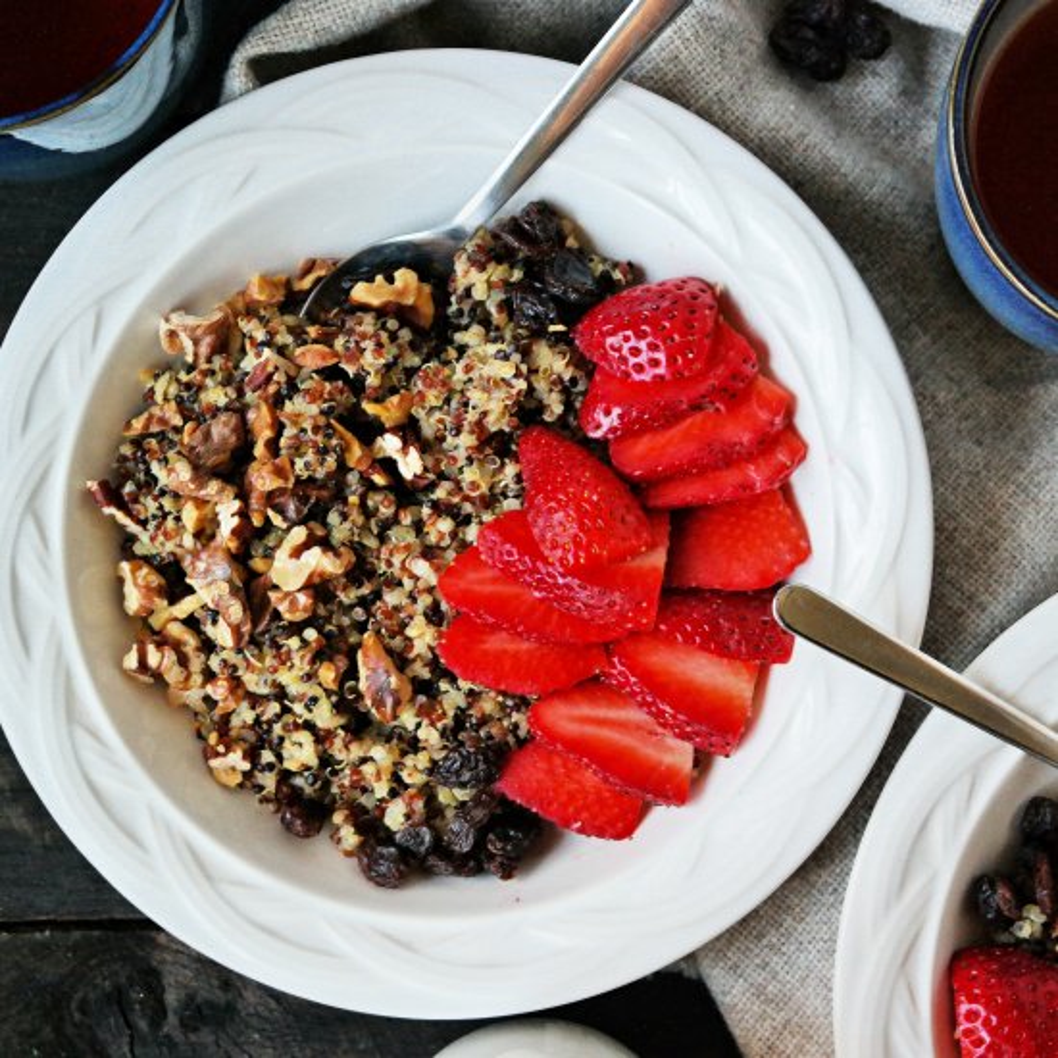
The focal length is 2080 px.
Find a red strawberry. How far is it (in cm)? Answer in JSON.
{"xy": [587, 589], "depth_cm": 47.7}
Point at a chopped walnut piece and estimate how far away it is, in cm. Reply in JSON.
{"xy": [220, 591], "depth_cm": 48.5}
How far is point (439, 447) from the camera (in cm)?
49.3
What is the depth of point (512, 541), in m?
0.481
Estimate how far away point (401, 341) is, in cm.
49.4
